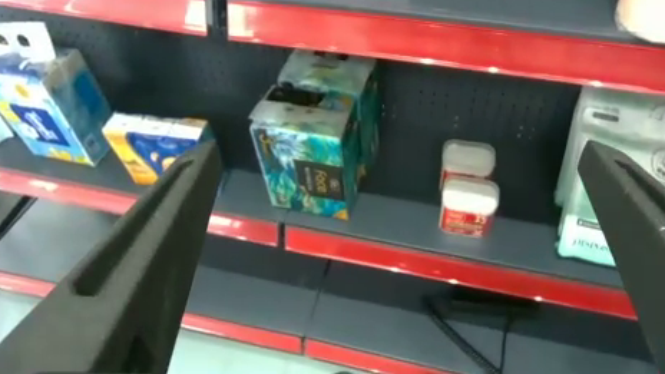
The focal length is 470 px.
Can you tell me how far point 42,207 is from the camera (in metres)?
1.214

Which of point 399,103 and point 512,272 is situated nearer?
point 512,272

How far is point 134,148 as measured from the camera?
0.725 meters

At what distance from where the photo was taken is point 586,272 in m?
0.654

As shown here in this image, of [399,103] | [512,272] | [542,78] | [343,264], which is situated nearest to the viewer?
[542,78]

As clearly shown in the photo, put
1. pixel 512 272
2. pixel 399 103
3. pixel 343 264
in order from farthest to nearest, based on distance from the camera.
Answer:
pixel 343 264
pixel 399 103
pixel 512 272

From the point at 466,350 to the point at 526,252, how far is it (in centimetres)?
33.6

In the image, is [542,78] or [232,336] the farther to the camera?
[232,336]

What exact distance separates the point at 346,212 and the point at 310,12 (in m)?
0.350

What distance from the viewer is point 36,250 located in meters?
1.126

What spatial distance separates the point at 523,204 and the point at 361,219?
26.6cm

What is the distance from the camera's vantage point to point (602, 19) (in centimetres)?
40.4

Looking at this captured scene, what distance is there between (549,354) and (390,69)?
660 millimetres

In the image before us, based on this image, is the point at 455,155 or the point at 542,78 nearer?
the point at 542,78

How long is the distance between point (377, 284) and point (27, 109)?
716mm

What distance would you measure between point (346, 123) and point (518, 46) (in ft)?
0.889

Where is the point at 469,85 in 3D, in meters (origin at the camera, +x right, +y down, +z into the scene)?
(0.236, -0.174, 0.779)

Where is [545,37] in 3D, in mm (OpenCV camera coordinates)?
(189, -132, 397)

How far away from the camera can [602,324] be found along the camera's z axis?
0.954 metres

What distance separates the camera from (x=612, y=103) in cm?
67.7

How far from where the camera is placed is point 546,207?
0.733 meters

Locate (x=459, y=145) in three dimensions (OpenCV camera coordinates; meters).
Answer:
(0.205, -0.066, 0.733)

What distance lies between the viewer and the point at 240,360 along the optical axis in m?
1.028
